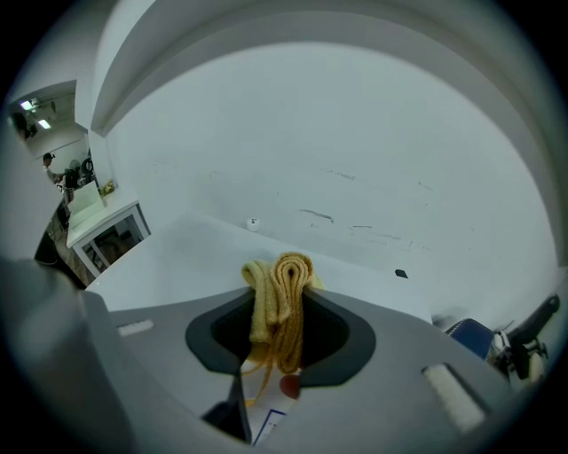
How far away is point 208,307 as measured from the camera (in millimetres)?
60

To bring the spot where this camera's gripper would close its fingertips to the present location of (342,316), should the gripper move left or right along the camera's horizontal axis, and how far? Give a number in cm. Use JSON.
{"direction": "right", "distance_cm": 3.8}

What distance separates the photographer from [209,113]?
0.831 feet

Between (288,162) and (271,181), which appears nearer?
(288,162)

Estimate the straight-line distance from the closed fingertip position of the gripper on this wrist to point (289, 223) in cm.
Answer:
23.5

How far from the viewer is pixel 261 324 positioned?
0.073m

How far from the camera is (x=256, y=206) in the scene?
0.342 meters

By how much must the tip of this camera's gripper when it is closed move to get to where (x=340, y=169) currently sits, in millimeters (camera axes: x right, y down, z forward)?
(116, -155, 127)

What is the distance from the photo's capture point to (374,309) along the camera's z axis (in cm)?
6.0

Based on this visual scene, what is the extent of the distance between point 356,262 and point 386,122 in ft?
1.044

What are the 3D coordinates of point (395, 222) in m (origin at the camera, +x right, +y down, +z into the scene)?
(0.242, -0.002, 0.239)

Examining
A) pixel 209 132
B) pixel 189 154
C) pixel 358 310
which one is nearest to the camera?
pixel 358 310

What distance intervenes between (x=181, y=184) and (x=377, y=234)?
0.624 metres

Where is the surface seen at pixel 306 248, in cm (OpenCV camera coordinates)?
(6.4, 6.9, 35.4)

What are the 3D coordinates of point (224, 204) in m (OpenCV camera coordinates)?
(-0.176, -0.056, 0.378)

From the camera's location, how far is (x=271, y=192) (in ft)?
1.013

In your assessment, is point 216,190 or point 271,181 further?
point 216,190

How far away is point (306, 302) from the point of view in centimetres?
8.3

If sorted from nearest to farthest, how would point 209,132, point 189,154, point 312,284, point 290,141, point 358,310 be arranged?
point 358,310 < point 312,284 < point 290,141 < point 209,132 < point 189,154

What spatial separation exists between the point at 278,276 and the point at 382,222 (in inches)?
10.79

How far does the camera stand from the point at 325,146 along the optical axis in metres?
0.222

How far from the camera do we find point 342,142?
0.209 m

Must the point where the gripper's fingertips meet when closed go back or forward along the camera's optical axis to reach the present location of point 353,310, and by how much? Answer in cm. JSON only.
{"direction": "back", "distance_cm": 4.5}

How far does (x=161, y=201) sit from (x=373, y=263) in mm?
892

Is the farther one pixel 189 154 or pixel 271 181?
pixel 189 154

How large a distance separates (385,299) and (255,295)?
0.165 metres

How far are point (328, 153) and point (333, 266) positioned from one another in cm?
19.8
